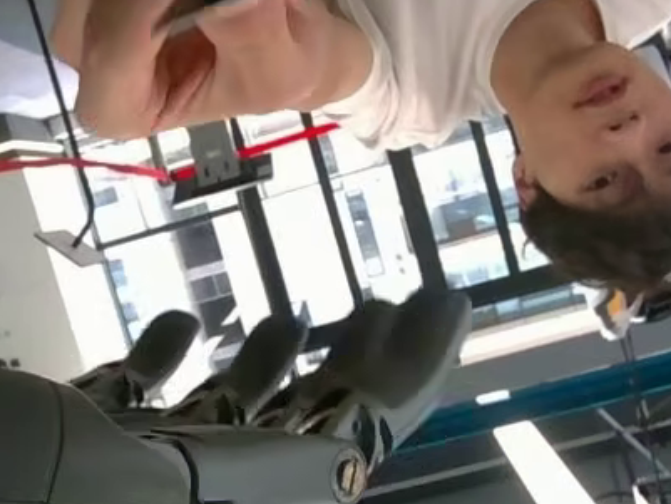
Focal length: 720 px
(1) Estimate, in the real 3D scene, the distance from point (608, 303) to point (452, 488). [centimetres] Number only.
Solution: 201
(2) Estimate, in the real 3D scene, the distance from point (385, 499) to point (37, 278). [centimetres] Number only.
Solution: 276
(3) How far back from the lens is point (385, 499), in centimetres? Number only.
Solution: 358
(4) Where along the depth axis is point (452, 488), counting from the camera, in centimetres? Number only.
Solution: 357
